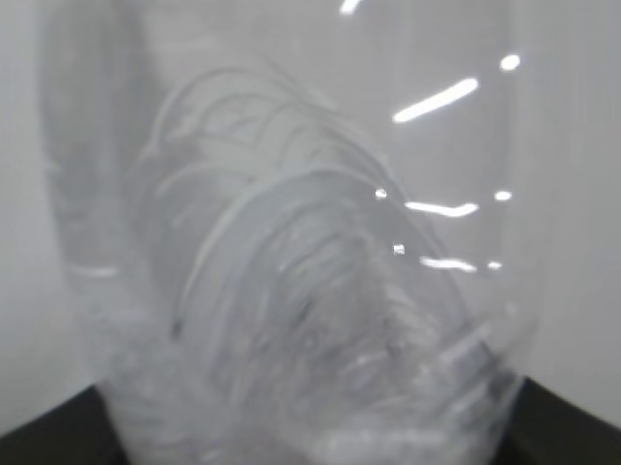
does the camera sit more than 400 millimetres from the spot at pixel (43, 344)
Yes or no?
no
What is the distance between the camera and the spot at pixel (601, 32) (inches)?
The spot at pixel (601, 32) sits about 15.6 inches away.
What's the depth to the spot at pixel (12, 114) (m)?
The spot at pixel (12, 114) sits about 0.359 metres away.
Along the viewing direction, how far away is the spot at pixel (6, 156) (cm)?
I'd say 33.8 centimetres.
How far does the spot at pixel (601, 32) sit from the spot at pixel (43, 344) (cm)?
About 47.2 centimetres apart.
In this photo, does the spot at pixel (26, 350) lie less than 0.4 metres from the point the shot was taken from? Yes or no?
yes
